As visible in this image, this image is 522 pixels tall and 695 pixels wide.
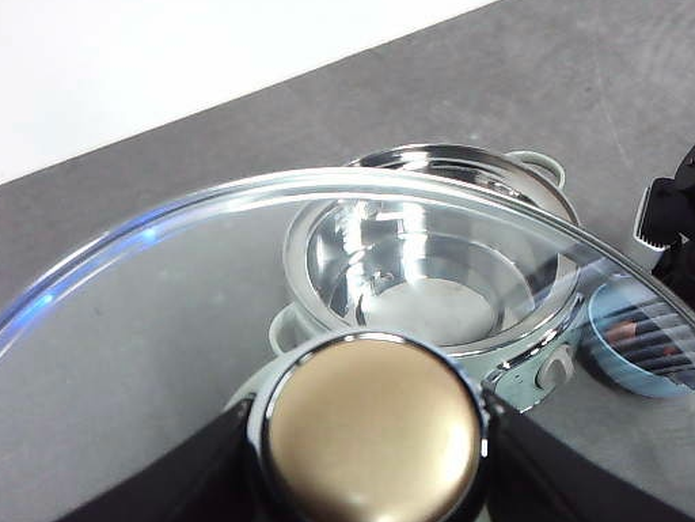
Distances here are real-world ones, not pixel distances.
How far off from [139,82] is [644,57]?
686 mm

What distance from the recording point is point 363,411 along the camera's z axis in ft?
0.347

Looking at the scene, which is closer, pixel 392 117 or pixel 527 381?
pixel 527 381

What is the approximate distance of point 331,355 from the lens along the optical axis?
114 mm

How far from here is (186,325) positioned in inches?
22.86

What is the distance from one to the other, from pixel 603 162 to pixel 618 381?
0.313m

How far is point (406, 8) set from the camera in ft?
3.143

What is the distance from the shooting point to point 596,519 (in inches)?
3.05

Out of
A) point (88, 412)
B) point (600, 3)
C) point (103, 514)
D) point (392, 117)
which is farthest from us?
point (600, 3)

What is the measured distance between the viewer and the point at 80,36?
29.41 inches

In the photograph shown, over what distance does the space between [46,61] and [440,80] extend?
50.0 centimetres

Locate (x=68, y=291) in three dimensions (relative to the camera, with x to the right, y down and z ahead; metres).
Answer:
(-0.084, 0.009, 0.189)

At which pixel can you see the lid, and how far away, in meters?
[170, 367], 0.568 meters

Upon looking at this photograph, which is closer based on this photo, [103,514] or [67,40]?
[103,514]

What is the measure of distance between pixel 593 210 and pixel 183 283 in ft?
1.453

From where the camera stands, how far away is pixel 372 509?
3.78 inches

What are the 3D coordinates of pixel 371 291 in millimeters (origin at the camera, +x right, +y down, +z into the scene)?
(19, 24, 478)

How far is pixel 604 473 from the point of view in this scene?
0.092 m
